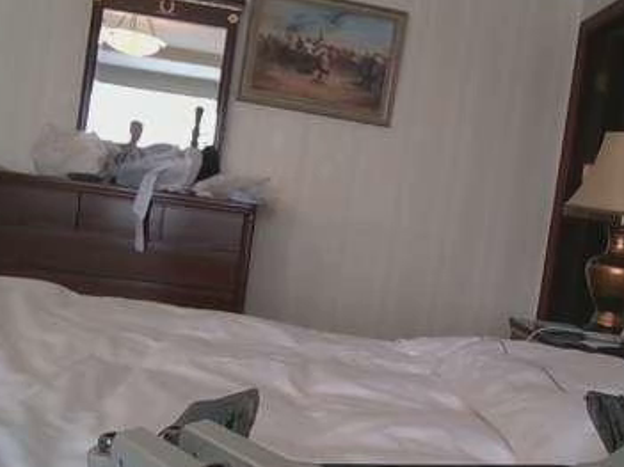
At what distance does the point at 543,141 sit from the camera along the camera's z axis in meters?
3.730

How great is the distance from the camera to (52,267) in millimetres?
3181

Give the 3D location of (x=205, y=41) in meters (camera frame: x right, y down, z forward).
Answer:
(-0.528, -0.968, 3.600)

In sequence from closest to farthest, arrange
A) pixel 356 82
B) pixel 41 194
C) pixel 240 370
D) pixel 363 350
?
pixel 240 370 < pixel 363 350 < pixel 41 194 < pixel 356 82

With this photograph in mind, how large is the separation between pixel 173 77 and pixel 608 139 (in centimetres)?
216.5

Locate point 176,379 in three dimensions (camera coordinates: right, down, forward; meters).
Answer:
(-0.207, 0.227, 1.106)

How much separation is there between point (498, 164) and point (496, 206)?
0.766 feet

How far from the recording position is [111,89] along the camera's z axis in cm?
359.2

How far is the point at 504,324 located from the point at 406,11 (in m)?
1.776

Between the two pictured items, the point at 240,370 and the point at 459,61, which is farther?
the point at 459,61

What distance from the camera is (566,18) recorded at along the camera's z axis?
3.701 m

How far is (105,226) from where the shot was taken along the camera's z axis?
318.1cm

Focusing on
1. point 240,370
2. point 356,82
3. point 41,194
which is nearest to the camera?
point 240,370

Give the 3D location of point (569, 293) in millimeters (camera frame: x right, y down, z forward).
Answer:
(1382, 325, 3601)

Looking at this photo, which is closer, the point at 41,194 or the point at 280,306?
the point at 41,194

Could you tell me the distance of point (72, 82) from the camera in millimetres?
3635

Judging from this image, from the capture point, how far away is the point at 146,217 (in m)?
3.149

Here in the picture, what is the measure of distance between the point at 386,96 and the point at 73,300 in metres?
2.420

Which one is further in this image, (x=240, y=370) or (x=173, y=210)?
(x=173, y=210)

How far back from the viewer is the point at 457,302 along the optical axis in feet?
12.310

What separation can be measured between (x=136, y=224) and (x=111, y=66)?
91.6 cm

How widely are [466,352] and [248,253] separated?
188.8 cm

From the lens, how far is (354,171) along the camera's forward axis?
3.706 m
